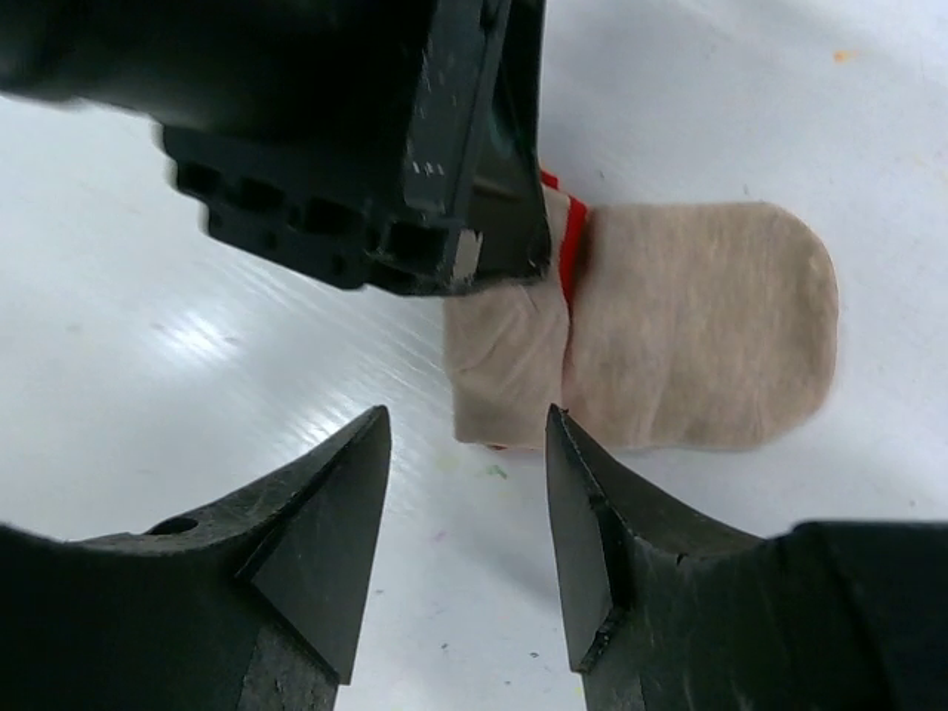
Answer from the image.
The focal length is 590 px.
| width of the beige sock at column 702, row 341 in scene (millimeters) | 84 |
| the beige sock at column 702, row 341 camera range (millimeters) | 195 |
